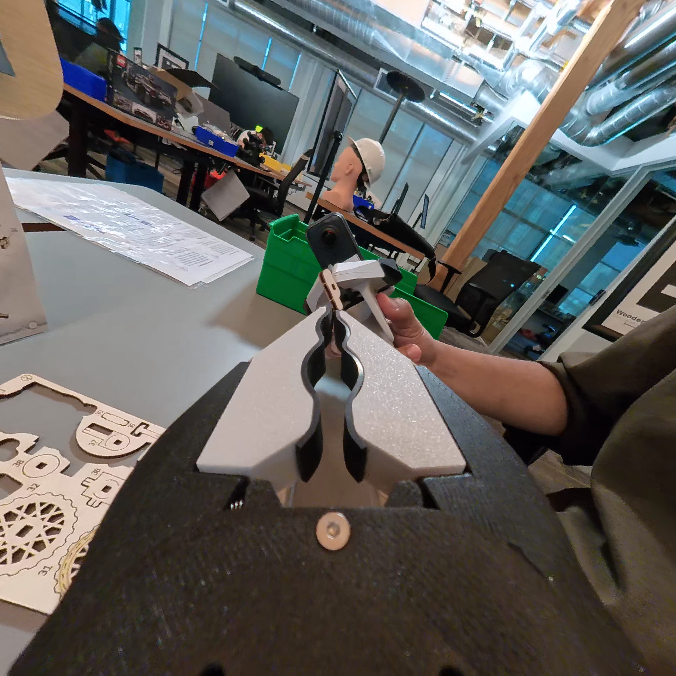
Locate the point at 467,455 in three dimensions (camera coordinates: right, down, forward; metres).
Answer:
(0.031, 0.028, 0.067)

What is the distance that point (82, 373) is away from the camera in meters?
0.195

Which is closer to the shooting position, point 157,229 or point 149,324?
point 149,324

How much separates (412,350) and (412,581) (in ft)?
0.711

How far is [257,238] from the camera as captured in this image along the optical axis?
10.742 feet

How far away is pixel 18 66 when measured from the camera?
19.3 cm

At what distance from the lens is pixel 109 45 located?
2.054 metres

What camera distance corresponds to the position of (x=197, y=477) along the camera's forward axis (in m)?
0.062

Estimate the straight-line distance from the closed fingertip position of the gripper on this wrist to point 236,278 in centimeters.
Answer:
33.2

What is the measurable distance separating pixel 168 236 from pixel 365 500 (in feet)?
1.537

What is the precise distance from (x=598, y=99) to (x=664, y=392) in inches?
154.59

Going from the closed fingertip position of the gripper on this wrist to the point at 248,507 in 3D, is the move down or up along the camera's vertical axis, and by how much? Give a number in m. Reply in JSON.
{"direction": "down", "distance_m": 0.049}

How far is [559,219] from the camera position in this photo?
4927mm

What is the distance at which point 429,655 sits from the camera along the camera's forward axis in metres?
0.038

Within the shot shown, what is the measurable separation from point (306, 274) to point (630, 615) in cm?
41.9

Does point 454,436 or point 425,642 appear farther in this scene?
point 454,436

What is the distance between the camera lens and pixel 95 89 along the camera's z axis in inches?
64.42

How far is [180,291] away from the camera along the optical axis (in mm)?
336

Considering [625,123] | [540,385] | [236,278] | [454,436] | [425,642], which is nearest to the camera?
[425,642]

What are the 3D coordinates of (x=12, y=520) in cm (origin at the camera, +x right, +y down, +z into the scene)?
(-14.2, 8.0, 12.4)

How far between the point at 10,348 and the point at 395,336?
0.286 meters

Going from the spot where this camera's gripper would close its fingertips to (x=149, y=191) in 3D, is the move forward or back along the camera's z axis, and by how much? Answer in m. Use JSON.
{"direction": "forward", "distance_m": 0.442}

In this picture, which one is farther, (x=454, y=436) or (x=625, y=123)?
(x=625, y=123)

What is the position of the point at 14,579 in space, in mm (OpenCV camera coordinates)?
(-126, 94, 110)

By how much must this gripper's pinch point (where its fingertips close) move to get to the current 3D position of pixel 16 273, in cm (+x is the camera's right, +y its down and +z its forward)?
(-20.8, -2.8, 3.1)

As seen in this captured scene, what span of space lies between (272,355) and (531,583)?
0.272 feet

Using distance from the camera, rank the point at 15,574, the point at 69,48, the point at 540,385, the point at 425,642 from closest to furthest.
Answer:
the point at 425,642 < the point at 15,574 < the point at 540,385 < the point at 69,48
